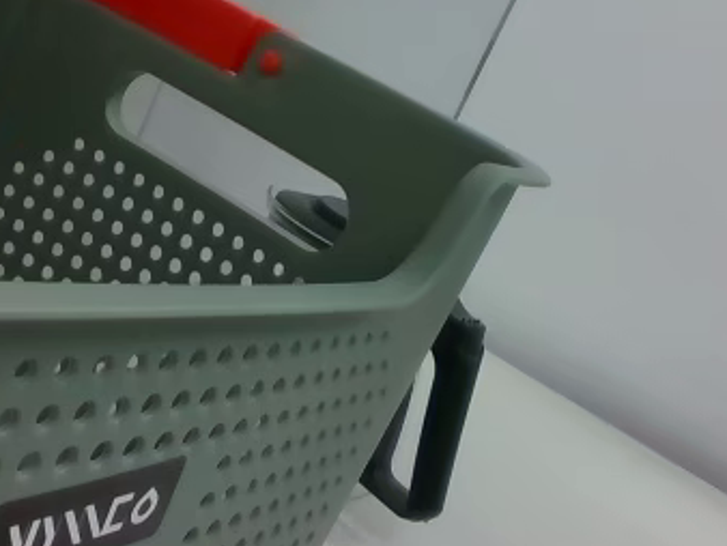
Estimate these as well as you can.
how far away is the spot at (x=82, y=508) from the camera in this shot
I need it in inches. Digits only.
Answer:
10
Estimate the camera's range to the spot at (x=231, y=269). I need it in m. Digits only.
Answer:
0.47
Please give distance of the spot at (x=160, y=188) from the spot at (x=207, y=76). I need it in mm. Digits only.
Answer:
46
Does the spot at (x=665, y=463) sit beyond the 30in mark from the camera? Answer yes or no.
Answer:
yes
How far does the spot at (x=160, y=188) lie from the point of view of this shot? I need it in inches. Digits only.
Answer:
19
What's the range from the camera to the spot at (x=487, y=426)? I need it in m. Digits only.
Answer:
0.80
